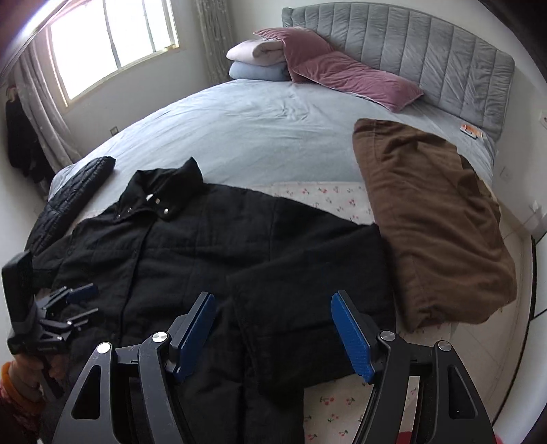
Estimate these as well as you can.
- is the surface at (312, 218) further away than 200 mm from cam
- Yes
- Estimate how far the surface at (312, 218) lies from the surface at (373, 131) in the physical scene.
- 407 mm
- Tell me by how much the surface at (127, 193) is farther from the camera than the surface at (167, 257).
- 98 mm
- Which has the lower depth value, the surface at (373, 131) or the surface at (384, 292)?
- The surface at (384, 292)
